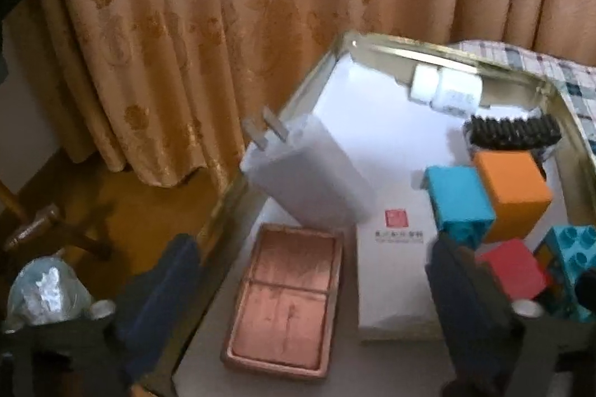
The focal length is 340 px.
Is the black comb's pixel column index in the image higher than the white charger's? yes
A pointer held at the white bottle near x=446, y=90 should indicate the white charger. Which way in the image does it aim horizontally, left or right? left
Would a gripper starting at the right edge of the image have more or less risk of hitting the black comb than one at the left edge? more
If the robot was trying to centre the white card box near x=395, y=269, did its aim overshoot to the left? yes
